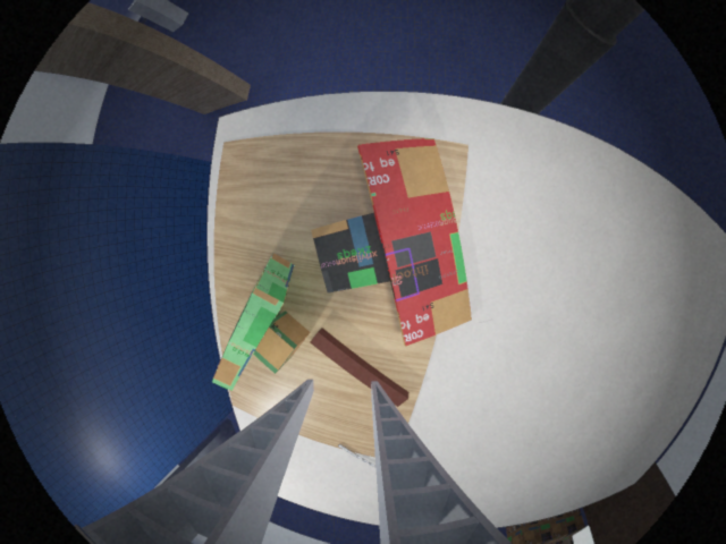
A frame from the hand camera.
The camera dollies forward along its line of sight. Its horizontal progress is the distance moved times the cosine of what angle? Approx. 73°
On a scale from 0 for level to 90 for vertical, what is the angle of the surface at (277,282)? Approx. 90°
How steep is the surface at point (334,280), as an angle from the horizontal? Approx. 0°
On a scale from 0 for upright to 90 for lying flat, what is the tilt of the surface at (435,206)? Approx. 65°
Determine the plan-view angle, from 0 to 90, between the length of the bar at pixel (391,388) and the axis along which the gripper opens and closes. Approx. 36°
